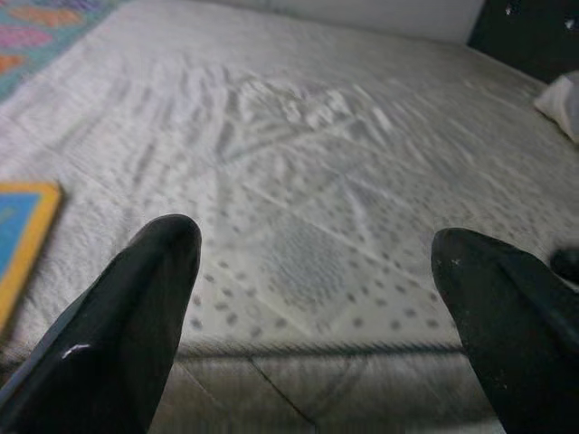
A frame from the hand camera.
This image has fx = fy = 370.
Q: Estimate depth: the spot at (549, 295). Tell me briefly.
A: 2.5 in from the camera.
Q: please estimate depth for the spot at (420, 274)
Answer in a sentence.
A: I'd estimate 12.0 in.
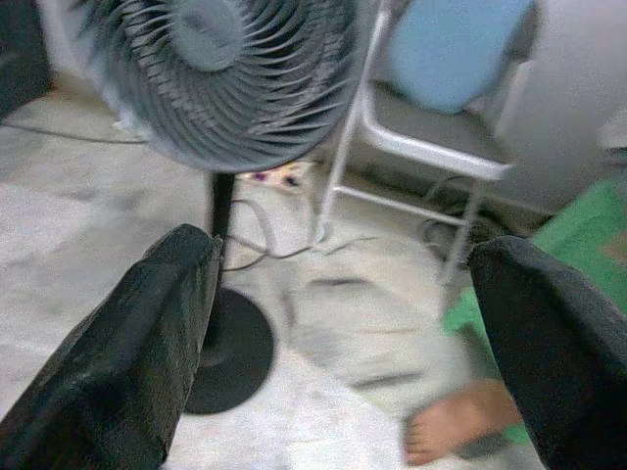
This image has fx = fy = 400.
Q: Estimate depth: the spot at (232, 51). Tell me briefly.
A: 13.1 in from the camera.
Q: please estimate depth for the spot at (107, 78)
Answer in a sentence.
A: I'd estimate 14.2 in.
